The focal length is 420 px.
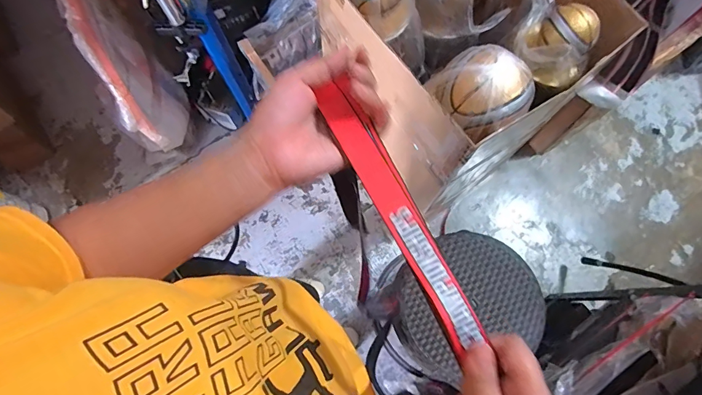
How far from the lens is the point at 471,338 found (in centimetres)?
30.3

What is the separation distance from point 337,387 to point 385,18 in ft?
2.130

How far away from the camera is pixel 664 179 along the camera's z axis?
1.433 metres

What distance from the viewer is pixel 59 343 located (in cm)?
20.7

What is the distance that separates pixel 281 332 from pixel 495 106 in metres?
0.546

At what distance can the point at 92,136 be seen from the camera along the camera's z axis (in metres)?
1.461

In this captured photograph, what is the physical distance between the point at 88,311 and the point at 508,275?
828 mm

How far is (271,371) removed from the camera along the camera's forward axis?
312 millimetres

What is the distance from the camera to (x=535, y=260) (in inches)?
53.38

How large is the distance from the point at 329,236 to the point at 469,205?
484 mm

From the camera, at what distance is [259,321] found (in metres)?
0.344

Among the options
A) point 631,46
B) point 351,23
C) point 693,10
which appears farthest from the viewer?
point 631,46

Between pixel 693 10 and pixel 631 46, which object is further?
pixel 631 46

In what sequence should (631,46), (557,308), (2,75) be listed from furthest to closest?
(2,75), (557,308), (631,46)

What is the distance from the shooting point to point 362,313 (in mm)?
1273

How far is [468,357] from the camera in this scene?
0.300 m

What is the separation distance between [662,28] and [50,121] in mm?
1797

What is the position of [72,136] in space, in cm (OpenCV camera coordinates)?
(-95.8, -21.1, 145.0)

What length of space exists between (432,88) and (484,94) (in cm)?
10.3

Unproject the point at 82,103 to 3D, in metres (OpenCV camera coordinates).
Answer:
(-0.918, -0.320, 1.437)

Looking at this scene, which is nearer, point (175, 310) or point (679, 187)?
point (175, 310)

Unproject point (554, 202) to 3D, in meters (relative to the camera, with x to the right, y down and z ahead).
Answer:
(0.682, 0.017, 1.409)

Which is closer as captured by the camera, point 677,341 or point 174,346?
point 174,346
